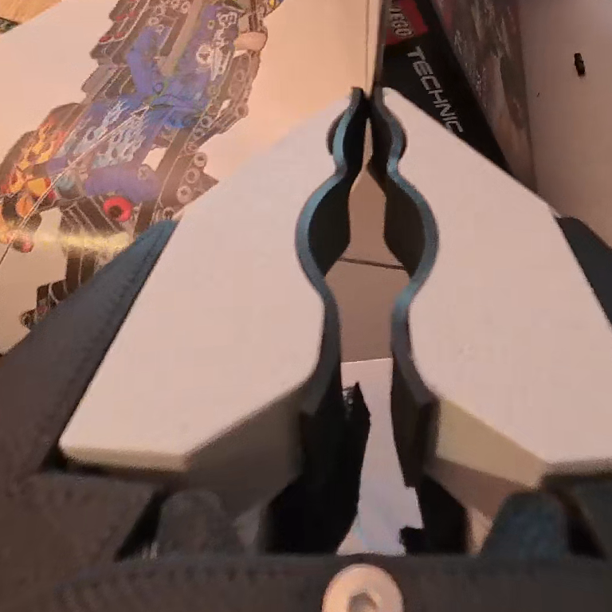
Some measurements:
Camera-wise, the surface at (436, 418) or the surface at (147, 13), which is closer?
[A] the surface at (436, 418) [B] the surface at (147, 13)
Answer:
[A] the surface at (436, 418)
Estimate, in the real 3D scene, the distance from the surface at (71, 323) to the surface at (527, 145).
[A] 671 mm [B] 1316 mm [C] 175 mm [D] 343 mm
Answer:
[D] 343 mm
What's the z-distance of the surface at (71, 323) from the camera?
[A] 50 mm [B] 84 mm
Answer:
[B] 84 mm
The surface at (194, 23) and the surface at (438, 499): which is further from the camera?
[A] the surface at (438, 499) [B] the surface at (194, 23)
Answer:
[A] the surface at (438, 499)
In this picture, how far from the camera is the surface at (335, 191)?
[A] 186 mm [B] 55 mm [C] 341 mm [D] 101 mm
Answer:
[D] 101 mm
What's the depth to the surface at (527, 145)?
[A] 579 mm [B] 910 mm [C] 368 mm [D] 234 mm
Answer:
[C] 368 mm
